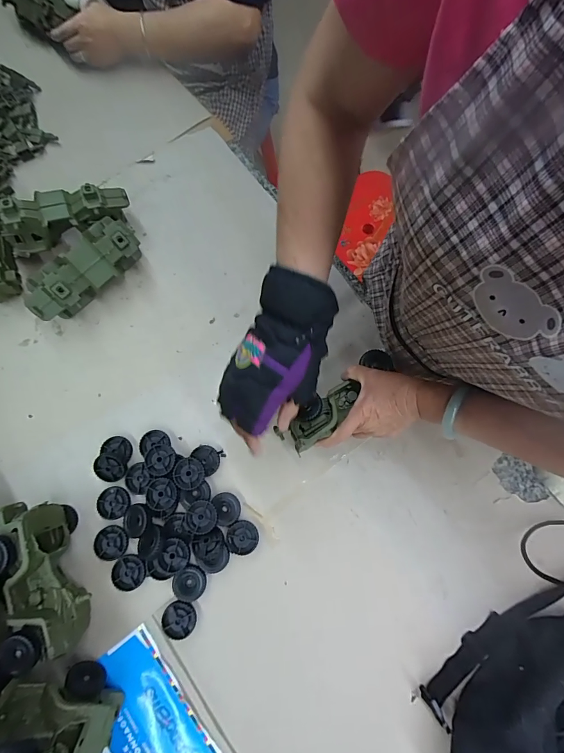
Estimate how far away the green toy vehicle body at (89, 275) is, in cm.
56.3
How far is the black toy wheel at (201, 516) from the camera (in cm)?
49.6
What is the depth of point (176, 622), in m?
0.473
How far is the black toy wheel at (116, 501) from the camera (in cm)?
51.5
